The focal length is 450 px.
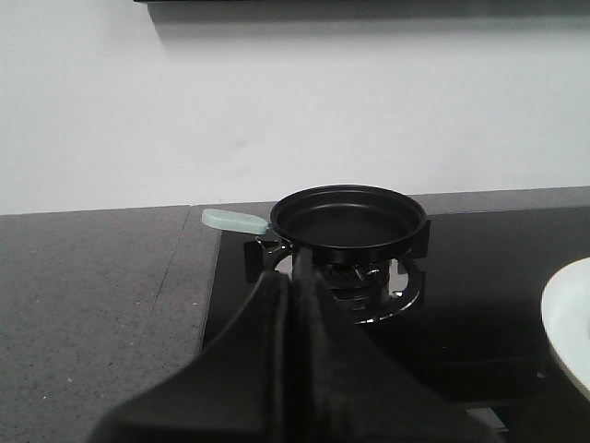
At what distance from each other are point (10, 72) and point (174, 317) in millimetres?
459

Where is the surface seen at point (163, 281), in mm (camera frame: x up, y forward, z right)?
(-96, 541, -158)

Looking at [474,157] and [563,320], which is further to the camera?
[474,157]

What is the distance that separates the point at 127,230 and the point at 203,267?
0.590ft

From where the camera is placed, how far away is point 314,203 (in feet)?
1.832

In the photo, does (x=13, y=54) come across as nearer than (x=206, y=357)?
No

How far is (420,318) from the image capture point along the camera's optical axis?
45.6 cm

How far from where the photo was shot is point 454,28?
2.263ft

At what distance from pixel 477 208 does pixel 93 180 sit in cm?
62.5

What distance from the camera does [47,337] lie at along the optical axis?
448 mm

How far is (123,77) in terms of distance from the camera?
0.676 m

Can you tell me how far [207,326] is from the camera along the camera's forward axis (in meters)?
0.456

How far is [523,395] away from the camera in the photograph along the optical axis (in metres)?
0.362

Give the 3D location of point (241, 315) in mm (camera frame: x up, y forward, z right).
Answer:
(-24, 96, -11)

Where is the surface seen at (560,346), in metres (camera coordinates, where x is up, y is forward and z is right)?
(-0.107, 0.336, 0.195)

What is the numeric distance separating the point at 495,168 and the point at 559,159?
0.112 meters

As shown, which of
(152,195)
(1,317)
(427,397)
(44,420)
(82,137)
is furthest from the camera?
(152,195)

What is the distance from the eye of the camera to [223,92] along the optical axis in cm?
69.9

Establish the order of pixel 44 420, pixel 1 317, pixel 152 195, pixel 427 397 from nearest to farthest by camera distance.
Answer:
pixel 427 397 < pixel 44 420 < pixel 1 317 < pixel 152 195

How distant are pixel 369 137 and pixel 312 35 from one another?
7.28 inches

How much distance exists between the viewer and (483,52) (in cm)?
70.8

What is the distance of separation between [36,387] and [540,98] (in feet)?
2.584

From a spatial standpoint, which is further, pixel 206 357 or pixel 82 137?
pixel 82 137
